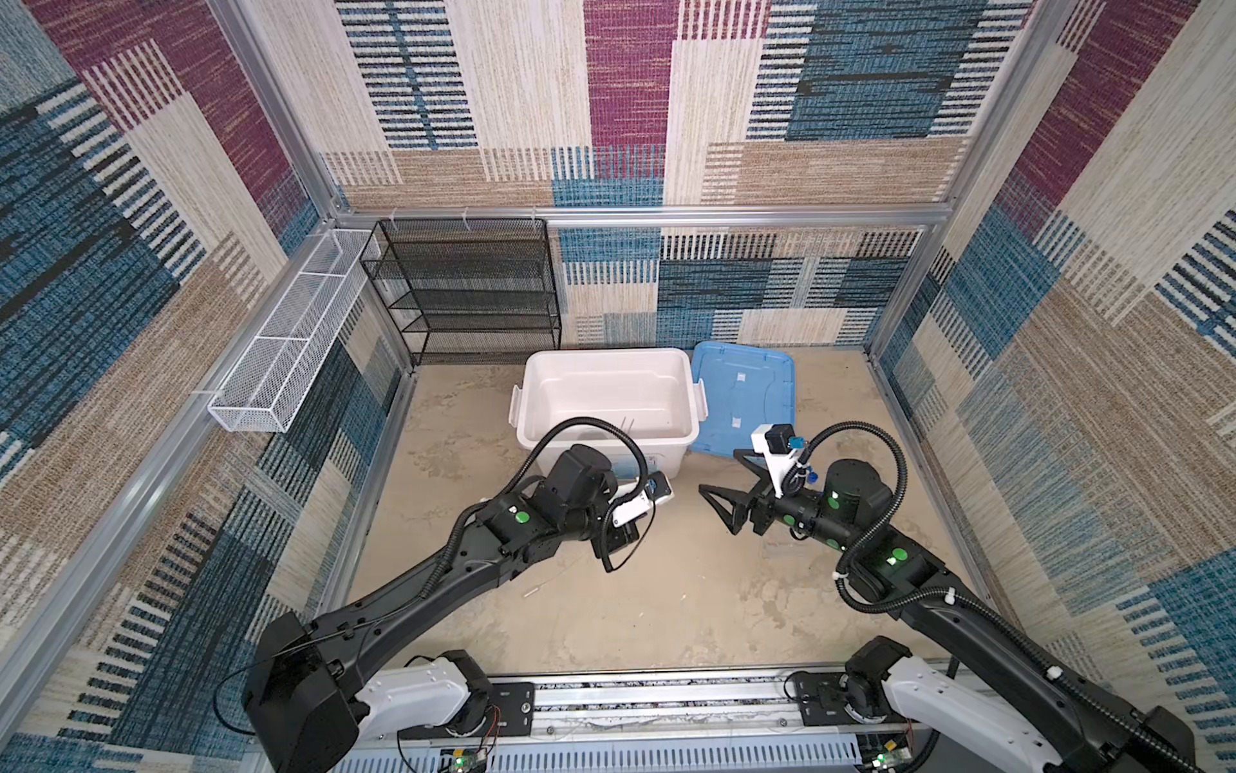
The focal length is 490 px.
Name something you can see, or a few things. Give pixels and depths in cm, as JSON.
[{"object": "clear glass stirring rod", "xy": [535, 589], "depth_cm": 86.1}, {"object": "black wire shelf rack", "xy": [452, 288], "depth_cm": 111.7}]
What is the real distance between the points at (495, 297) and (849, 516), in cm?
88.5
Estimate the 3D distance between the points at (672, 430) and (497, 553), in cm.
61.8
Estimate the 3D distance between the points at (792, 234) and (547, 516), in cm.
81.6
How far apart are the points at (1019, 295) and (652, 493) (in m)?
0.720
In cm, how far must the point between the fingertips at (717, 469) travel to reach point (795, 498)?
12.6
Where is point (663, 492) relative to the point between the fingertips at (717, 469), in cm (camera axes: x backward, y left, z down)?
8.9, 8.7, 1.8
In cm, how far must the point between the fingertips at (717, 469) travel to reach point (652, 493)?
13.6
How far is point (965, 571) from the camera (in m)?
0.934
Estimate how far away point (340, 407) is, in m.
0.979
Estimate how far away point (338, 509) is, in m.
0.958
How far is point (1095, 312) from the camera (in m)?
0.687
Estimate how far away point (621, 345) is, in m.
1.261
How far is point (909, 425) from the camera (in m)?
1.145
